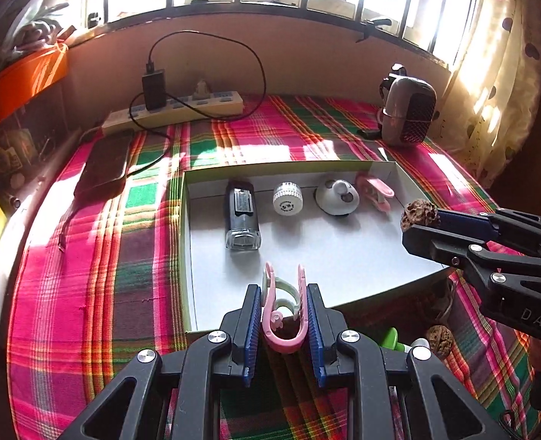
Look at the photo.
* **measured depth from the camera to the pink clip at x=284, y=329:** 10.6 cm.
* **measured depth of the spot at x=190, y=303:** 14.9 cm.
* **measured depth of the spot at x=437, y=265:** 19.5 cm.
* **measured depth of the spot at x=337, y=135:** 36.3 cm.
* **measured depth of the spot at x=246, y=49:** 39.9 cm.
